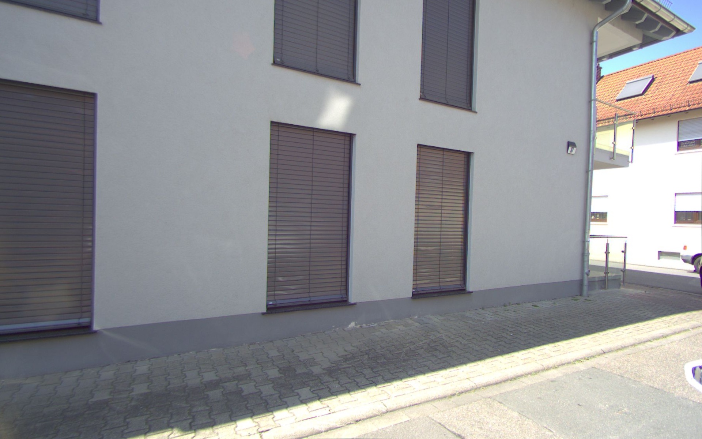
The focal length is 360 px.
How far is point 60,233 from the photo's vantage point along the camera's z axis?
344 centimetres

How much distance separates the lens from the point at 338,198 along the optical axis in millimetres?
4861

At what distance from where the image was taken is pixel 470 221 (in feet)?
19.7

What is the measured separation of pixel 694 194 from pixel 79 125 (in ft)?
67.1

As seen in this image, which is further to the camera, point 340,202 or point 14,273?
point 340,202

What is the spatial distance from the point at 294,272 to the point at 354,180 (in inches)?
55.8

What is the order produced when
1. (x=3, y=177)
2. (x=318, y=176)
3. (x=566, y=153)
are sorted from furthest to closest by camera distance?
(x=566, y=153), (x=318, y=176), (x=3, y=177)

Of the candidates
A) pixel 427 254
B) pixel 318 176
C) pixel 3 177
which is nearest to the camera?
pixel 3 177

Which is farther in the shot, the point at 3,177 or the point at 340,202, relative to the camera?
the point at 340,202

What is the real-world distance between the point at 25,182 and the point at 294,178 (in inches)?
102

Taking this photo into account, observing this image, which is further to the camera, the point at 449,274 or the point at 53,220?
the point at 449,274

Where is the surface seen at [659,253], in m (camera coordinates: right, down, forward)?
(13.75, 1.36, 16.21)

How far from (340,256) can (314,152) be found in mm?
1388

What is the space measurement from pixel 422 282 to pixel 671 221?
637 inches

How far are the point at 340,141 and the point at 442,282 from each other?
107 inches

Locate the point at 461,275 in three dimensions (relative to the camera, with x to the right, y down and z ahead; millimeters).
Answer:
(1806, 849, 6001)

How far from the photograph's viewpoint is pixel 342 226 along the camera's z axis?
16.2 feet

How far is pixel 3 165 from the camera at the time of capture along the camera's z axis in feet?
10.6

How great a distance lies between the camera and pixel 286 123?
4.49 metres

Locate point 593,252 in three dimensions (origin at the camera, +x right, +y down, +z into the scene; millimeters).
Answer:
(12253, 1470, 18356)

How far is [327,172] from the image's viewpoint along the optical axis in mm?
4769

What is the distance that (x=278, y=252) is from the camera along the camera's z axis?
14.7 feet

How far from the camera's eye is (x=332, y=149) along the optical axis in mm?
4830
